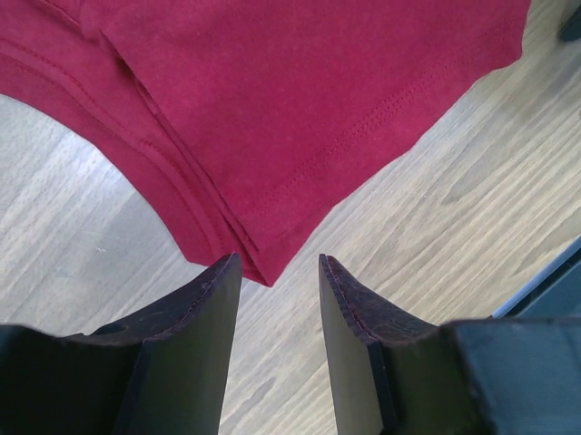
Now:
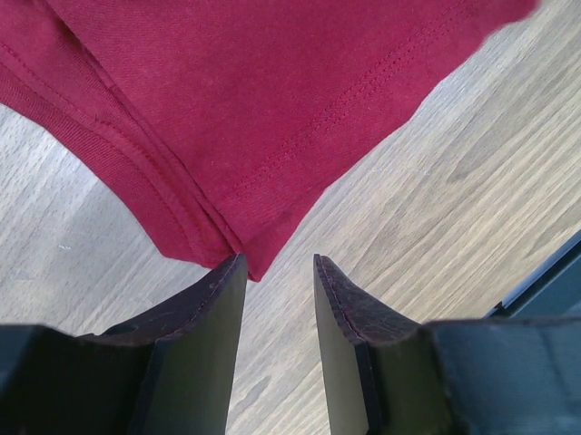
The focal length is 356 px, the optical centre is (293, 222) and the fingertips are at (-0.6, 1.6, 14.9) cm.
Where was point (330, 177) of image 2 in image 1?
[339, 196]
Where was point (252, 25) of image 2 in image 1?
[278, 66]
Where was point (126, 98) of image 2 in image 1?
[169, 123]
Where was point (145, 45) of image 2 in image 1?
[188, 81]
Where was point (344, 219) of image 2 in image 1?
[349, 234]
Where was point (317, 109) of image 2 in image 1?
[330, 138]
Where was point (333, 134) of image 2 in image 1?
[343, 159]
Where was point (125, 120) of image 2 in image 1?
[165, 142]
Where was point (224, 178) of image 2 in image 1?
[246, 194]
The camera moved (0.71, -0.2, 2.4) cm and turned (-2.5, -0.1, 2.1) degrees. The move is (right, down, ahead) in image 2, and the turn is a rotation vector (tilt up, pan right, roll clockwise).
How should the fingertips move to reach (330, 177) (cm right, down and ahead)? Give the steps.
Same point in image 1: (339, 196)
Lens distortion: small
Without the rotation = (339, 196) rotated by (2.5, 0.1, -2.1) degrees = (339, 179)
Parallax in x = 339 - 330 = 9 px, too small to triangulate
Depth by eye ≈ 17.5 cm
Right of the camera = (x - centre x) × depth / focal length = (330 - 293) × 17.5 / 356 = 1.8 cm
Down from the camera = (y - centre y) × depth / focal length = (177 - 222) × 17.5 / 356 = -2.2 cm
Offset = (right, down, depth) - fingertips = (1.8, -2.2, 17.5) - (-0.6, 1.6, 14.9) = (2.4, -3.8, 2.6) cm
Would the fingertips close on that exact spot? no
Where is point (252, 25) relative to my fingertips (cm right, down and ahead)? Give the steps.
Same point in image 1: (278, 66)
Lens distortion: small
Without the rotation = (278, 66) rotated by (2.5, 0.1, -2.1) degrees = (272, 48)
Parallax in y = 48 - 25 = 23 px
Pixels from centre = 48 - 222 = -174 px
Depth = (focal length × move down - pixels from centre × move ahead) / parallax = (356 × (-0.2) - (-174) × 2.4) / 23 = (-71.2 - (-417.6)) / 23 = 346.4 / 23 = 15.1 cm
Right of the camera = (x - centre x) × depth / focal length = (252 - 293) × 15.1 / 356 = -1.7 cm
Down from the camera = (y - centre y) × depth / focal length = (25 - 222) × 15.1 / 356 = -8.4 cm
Offset = (right, down, depth) - fingertips = (-1.7, -8.4, 15.1) - (-0.6, 1.6, 14.9) = (-1.1, -10.0, 0.2) cm
Would the fingertips close on that exact spot? no
